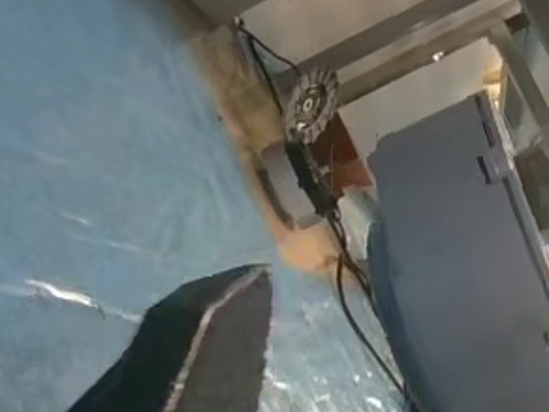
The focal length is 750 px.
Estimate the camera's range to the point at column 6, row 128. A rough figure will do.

337 millimetres.

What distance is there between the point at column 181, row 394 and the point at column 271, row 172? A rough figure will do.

I'd say 694 millimetres.

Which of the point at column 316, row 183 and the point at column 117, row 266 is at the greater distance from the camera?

My answer is the point at column 316, row 183.

